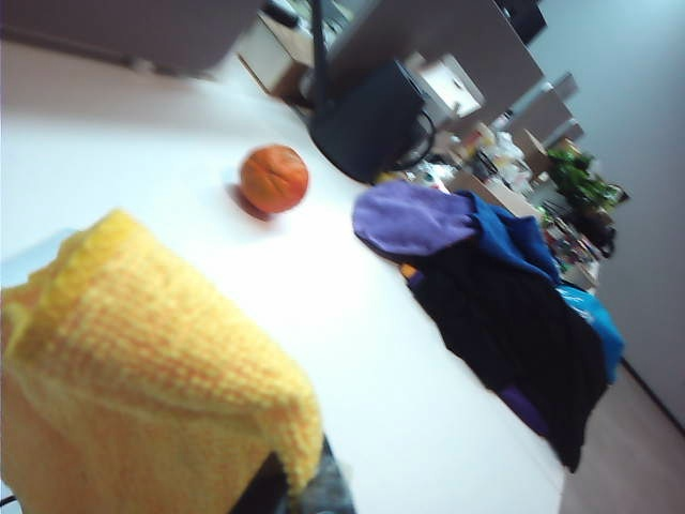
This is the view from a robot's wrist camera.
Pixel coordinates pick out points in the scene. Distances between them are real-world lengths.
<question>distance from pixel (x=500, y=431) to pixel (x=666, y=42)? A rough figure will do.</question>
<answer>3242 millimeters</answer>
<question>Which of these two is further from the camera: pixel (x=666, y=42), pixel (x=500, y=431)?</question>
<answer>pixel (x=666, y=42)</answer>
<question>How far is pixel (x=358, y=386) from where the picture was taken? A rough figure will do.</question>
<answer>474 millimeters</answer>
